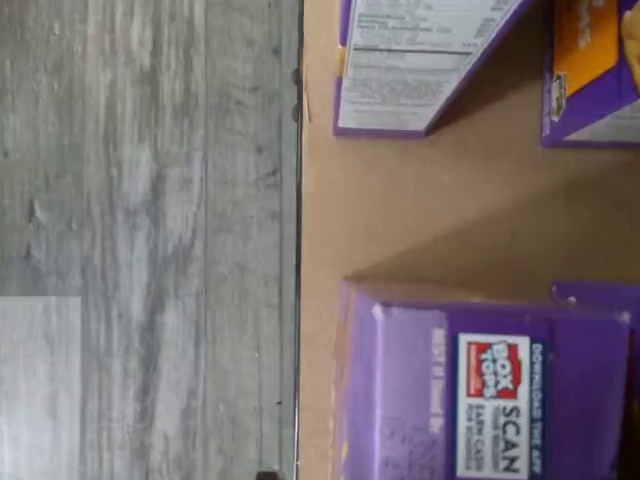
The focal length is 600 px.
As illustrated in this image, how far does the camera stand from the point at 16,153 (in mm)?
375

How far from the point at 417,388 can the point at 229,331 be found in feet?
0.915

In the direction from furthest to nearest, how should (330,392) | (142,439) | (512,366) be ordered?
1. (142,439)
2. (330,392)
3. (512,366)

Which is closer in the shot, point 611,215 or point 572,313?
point 572,313

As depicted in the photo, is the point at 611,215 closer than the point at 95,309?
Yes

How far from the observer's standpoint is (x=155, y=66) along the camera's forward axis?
1.238 ft

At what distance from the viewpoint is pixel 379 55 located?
0.615 feet

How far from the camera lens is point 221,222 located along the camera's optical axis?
1.233ft

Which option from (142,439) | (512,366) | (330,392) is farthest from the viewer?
(142,439)

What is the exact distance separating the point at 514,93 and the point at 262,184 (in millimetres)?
157

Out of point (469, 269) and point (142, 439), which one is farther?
point (142, 439)

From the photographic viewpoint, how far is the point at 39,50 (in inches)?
14.83

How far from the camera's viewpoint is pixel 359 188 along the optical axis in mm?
309

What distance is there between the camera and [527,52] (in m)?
0.309

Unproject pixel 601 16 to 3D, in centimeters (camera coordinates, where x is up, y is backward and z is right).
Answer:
(9.2, -23.9, 10.8)

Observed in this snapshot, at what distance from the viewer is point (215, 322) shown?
374mm

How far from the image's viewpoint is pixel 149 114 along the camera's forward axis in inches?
14.83

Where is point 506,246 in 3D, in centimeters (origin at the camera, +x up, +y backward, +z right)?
(0.2, -30.7, 9.1)

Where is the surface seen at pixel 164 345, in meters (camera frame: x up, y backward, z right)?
(-0.058, -0.373, -0.101)

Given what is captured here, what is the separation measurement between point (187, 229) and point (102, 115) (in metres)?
0.088

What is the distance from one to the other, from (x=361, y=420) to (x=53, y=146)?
32.0cm

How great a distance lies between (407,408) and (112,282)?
0.304 metres
